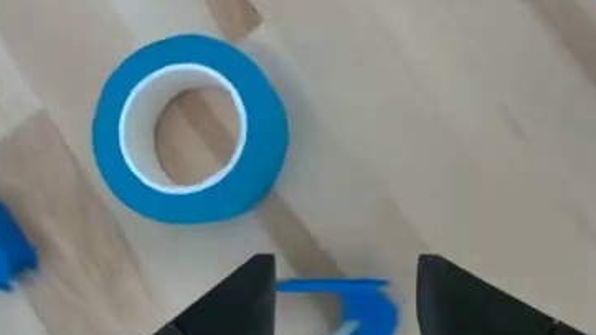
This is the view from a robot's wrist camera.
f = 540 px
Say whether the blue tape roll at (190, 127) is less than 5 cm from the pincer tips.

No.

